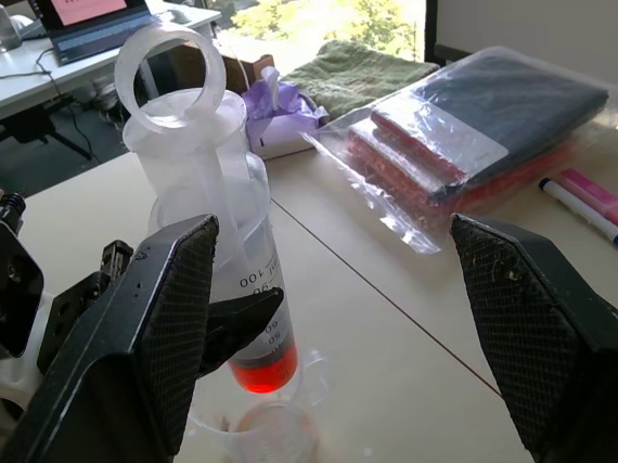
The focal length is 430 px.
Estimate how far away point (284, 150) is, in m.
0.55
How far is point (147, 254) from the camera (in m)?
0.08
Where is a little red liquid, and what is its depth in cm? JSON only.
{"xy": [268, 376], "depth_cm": 20.6}
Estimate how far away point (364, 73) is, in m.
0.68
